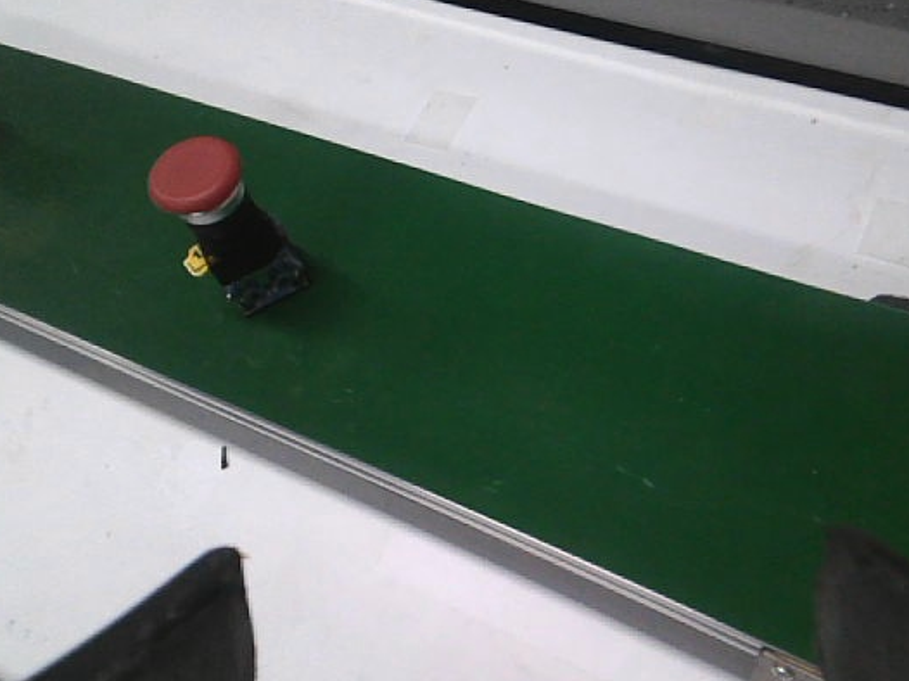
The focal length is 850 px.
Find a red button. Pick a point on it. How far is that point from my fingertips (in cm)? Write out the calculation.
Where the fingertips would meet: pixel (546, 604), depth ≈ 11.7 cm
Red button: pixel (197, 173), depth ≈ 33.1 cm
Forward = object depth - fingertip depth = 33.1 - 11.7 = 21.4 cm
Right of the fingertips ≈ -12.9 cm
Down from the fingertips ≈ -10.8 cm
Total distance = √(forward² + right² + down²) = √(21.4² + (-12.9)² + (-10.8)²) = 27.2 cm
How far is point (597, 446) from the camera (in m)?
0.335
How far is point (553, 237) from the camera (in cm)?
38.8
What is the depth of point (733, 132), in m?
0.496
